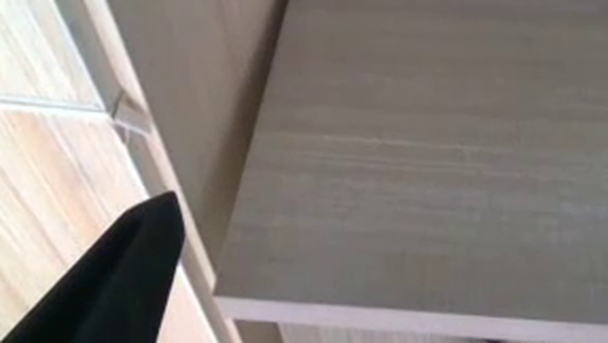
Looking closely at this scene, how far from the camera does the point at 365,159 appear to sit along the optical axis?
47.8 centimetres

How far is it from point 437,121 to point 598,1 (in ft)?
0.65

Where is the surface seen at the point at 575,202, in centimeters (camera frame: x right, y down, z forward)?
(17.7, 2.0, 44.1)

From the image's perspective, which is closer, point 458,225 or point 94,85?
point 94,85

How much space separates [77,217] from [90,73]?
0.456 ft

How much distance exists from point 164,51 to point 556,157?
10.34 inches

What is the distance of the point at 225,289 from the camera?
424mm

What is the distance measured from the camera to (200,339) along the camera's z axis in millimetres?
576

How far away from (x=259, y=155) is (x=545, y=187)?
0.20 m

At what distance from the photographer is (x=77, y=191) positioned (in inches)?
17.08

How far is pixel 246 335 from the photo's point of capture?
0.61 meters

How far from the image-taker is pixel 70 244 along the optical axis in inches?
19.27

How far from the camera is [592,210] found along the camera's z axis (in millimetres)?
436

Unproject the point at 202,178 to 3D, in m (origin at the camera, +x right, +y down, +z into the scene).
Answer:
(-0.067, 0.006, 0.474)

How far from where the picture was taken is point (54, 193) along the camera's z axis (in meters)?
0.44

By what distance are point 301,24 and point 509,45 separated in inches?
6.49

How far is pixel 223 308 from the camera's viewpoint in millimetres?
430

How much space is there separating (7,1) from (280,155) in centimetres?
20.7

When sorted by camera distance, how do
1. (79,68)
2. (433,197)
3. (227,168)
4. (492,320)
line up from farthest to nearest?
(227,168), (433,197), (492,320), (79,68)

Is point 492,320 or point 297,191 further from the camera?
point 297,191

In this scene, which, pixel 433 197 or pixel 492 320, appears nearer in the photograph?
pixel 492 320

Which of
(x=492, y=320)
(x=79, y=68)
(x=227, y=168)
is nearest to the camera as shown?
(x=79, y=68)

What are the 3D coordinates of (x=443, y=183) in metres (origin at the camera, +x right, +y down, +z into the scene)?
(0.093, 0.008, 0.460)
